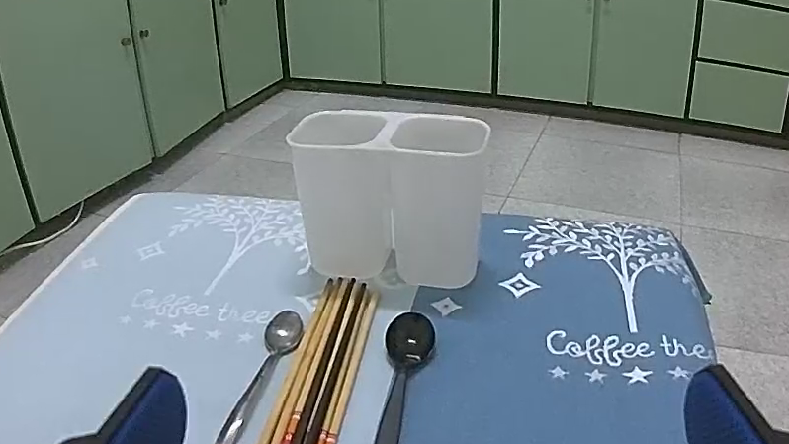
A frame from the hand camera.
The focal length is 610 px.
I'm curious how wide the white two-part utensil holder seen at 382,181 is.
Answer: 14.1 cm, roughly.
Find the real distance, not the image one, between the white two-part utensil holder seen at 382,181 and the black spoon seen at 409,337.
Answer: About 11.7 cm apart.
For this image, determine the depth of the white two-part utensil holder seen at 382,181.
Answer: It's 44.8 cm away.
